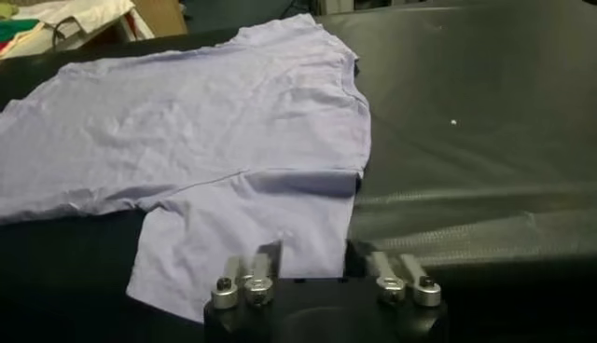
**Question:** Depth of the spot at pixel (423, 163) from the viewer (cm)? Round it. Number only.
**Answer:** 29

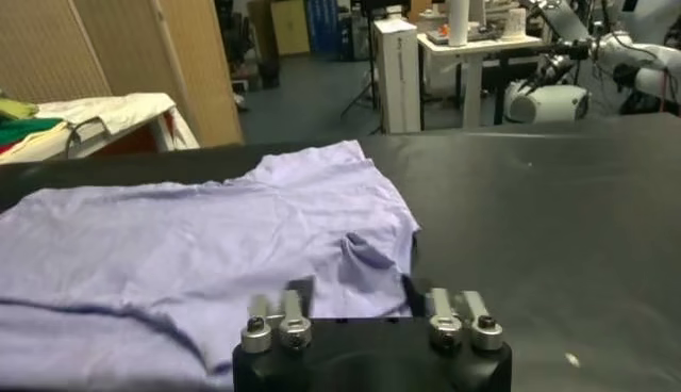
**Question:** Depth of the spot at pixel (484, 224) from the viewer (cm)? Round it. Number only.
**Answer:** 35

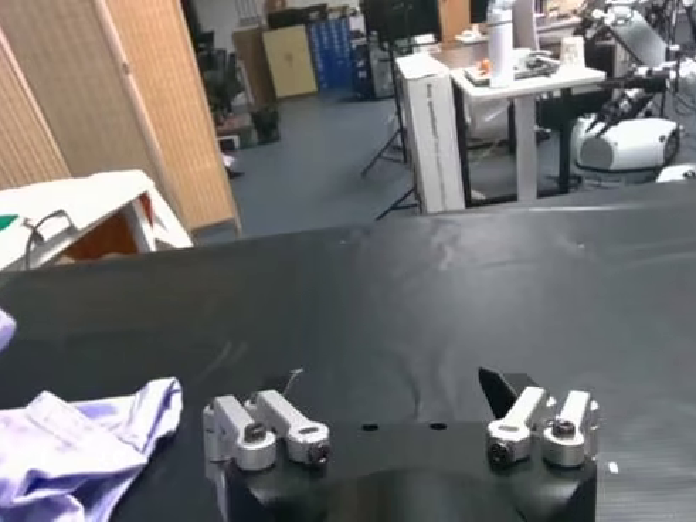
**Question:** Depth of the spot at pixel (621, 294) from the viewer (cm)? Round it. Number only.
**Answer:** 41

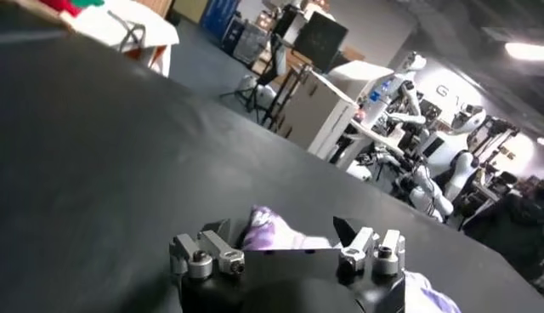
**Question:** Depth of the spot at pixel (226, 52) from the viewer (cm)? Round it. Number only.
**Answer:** 619

